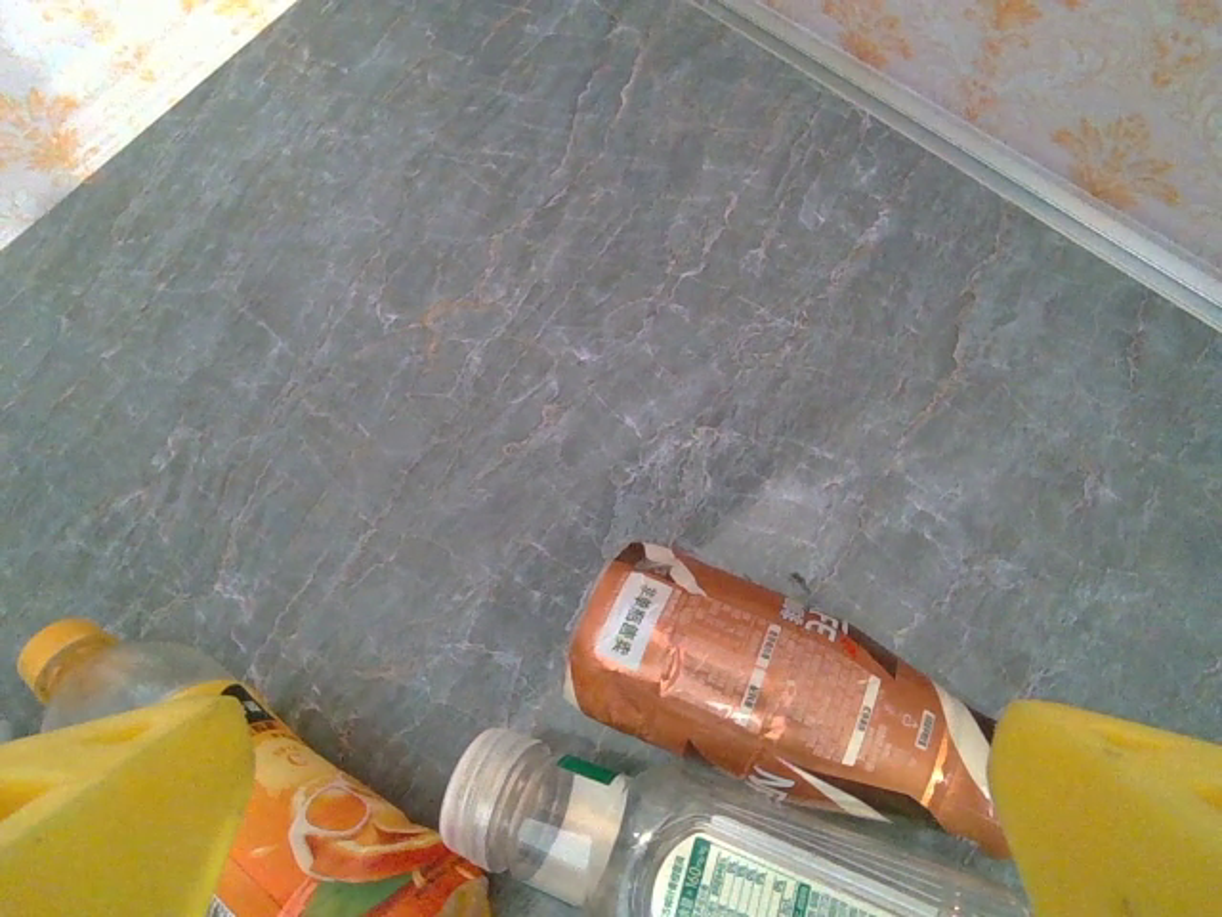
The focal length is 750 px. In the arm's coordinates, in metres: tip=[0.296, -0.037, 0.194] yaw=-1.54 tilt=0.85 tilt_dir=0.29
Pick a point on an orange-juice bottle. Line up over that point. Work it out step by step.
Orange-juice bottle: at (325, 849)
Spot straight below the gripper: (747, 732)
Error right in the picture ~ -0.128 m
Error up in the picture ~ -0.033 m
Picture right, in the arm's axes = (cos(yaw), sin(yaw)) = (cos(-1.54), sin(-1.54)) = (0.031, -1.000)
Picture up, in the arm's axes = (-sin(yaw), cos(yaw)) = (1.000, 0.031)
Move = error right * picture right + error up * picture up = -0.128 * (0.031, -1.000) + (-0.033) * (1.000, 0.031) = (-0.037, 0.127) m
Target = tip + move = (0.296, -0.037) + (-0.037, 0.127) = (0.259, 0.090) m
Length of the move = sqrt((-0.037)**2 + 0.127**2) = 0.132 m
Lined up before the move (within 0.02 m)? 0.132 >= 0.02, so no
